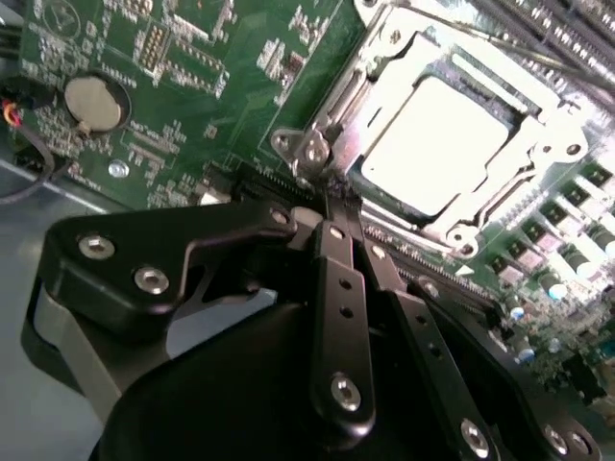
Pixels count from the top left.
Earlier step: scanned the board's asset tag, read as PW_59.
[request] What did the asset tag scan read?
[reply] PW_59
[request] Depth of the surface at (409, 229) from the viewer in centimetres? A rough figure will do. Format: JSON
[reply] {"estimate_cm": 16}
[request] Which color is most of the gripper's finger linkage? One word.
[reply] Black
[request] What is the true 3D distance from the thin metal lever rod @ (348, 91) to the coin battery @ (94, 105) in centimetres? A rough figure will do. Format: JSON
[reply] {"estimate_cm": 9}
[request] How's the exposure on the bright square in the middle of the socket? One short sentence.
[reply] It's overexposed, washed out to nearly plain white.
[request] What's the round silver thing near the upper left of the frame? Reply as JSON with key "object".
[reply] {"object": "coin battery"}
